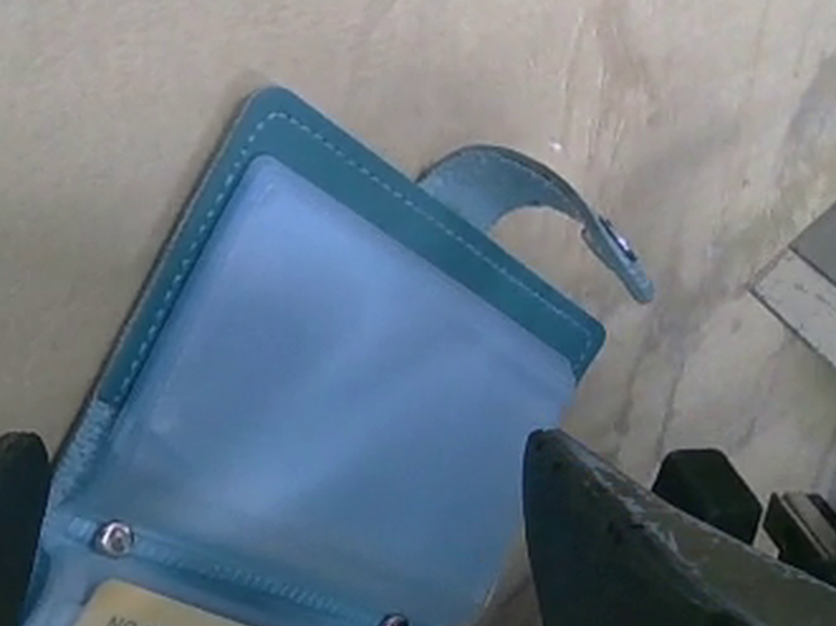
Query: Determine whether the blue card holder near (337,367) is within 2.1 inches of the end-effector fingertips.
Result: Yes.
